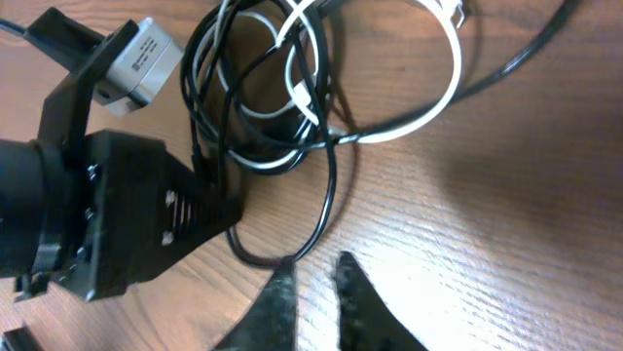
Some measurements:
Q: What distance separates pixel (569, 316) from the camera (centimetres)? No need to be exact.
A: It's roughly 12 centimetres from the lens.
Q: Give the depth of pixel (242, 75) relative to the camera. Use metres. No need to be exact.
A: About 0.21 metres from the camera.
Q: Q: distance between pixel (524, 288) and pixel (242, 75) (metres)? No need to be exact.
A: About 0.19 metres, straight-line.
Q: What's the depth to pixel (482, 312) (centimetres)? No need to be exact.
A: Somewhere near 14 centimetres.
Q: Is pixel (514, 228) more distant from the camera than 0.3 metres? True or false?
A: False.
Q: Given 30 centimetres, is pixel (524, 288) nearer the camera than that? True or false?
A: True.
